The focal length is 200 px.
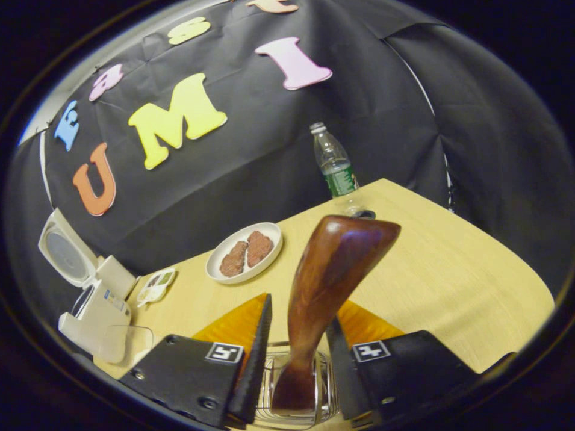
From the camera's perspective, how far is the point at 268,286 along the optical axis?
31.6 cm

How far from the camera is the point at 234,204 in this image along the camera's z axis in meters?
0.616

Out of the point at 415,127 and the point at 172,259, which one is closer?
the point at 415,127

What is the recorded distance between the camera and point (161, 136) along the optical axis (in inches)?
20.27

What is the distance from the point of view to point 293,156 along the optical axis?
573 millimetres

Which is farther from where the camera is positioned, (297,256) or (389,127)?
(389,127)

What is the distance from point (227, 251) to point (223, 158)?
324 mm

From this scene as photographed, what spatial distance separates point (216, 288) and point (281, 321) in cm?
20.1

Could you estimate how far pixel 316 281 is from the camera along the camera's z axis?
7.0 cm

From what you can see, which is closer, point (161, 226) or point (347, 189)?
point (347, 189)

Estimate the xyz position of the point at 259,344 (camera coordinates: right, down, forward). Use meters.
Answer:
(-0.015, 0.075, 0.077)

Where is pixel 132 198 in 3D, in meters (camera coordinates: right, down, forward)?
(-0.596, -0.079, 0.558)

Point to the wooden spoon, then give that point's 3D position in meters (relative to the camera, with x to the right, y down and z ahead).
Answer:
(333, 264), at (0.017, 0.020, 0.066)

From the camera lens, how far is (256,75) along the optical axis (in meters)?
0.456

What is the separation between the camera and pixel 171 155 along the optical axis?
542 mm

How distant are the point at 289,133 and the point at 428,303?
57.8 centimetres

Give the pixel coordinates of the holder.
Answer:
[320,396]

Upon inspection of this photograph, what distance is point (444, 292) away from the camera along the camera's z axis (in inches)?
6.13

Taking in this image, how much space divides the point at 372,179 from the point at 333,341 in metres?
0.639
